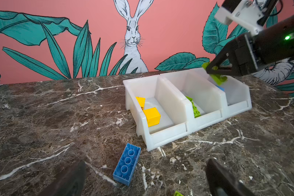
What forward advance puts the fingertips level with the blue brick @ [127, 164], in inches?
Around 3.7 in.
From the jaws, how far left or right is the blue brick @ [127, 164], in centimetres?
3.1 cm left.
